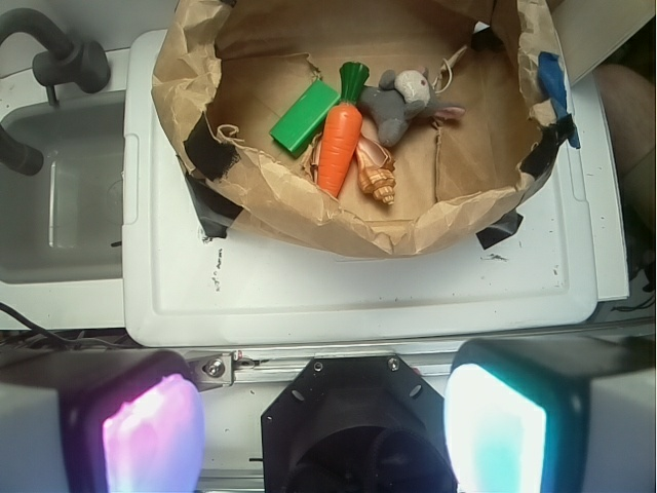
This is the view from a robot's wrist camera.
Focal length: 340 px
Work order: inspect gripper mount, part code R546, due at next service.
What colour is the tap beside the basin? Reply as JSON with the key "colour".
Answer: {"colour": "dark grey"}
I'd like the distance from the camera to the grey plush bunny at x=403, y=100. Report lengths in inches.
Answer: Looks like 10.2 inches.
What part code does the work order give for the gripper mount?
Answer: R546
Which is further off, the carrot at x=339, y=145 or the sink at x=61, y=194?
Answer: The sink sits farther back.
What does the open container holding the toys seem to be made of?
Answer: Crumpled brown paper
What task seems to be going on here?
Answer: The gripper seems to be positioned to pick up or drop off small objects at the container.
